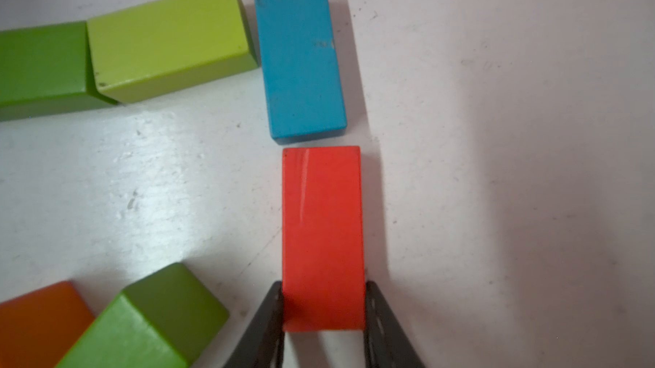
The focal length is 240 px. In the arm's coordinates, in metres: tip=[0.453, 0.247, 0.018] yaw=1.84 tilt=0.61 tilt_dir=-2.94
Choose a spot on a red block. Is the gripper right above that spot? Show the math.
Red block: pixel (321, 225)
Spot straight below the gripper: (329, 294)
Offset right in the image ≈ -0.004 m
Offset up in the image ≈ 0.026 m
Image right, in the arm's axes = (cos(yaw), sin(yaw)) = (cos(1.84), sin(1.84)) = (-0.266, 0.964)
Image up, in the arm's axes = (-sin(yaw), cos(yaw)) = (-0.964, -0.266)
Move = offset right × image right + offset up × image up = -0.004 × (-0.266, 0.964) + 0.026 × (-0.964, -0.266) = (-0.024, -0.011) m
Target = tip + move = (0.453, 0.247) + (-0.024, -0.011) = (0.429, 0.236) m
Distance to move = √((-0.024)² + (-0.011)²) = 0.026 m
Lined up (within 0.02 m)? 0.026 ≥ 0.02, so no
